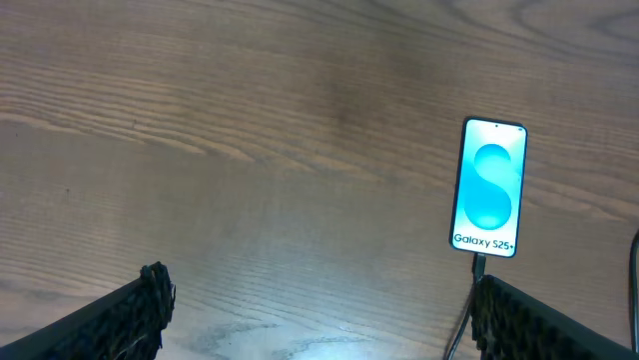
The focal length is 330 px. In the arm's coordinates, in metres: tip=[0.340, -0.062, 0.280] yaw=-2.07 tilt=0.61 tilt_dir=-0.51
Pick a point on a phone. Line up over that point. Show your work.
Phone: at (486, 205)
Going straight down, the gripper lands at: (317, 245)
Gap right in the image ≈ 0.196 m
Gap up in the image ≈ 0.049 m
Image right, in the arm's axes = (cos(yaw), sin(yaw)) = (cos(-2.07), sin(-2.07)) = (-0.479, -0.878)
Image up, in the arm's axes = (-sin(yaw), cos(yaw)) = (0.878, -0.479)
Move = gap right × image right + gap up × image up = 0.196 × (-0.479, -0.878) + 0.049 × (0.878, -0.479) = (-0.051, -0.196) m
Goal = tip + move = (0.340, -0.062) + (-0.051, -0.196) = (0.289, -0.258) m
Length of the move = √((-0.051)² + (-0.196)²) = 0.203 m
Lined up before moving (within 0.02 m)? 0.203 ≥ 0.02, so no
